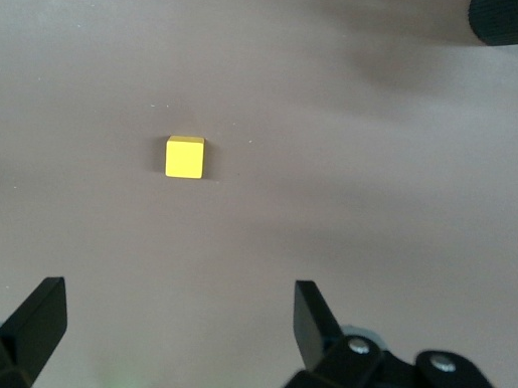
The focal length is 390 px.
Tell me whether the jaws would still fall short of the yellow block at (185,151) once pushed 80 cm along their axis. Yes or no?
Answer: no
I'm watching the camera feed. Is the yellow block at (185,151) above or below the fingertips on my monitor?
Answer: above
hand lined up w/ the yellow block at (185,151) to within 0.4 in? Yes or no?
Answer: no
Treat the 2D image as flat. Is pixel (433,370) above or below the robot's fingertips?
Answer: below
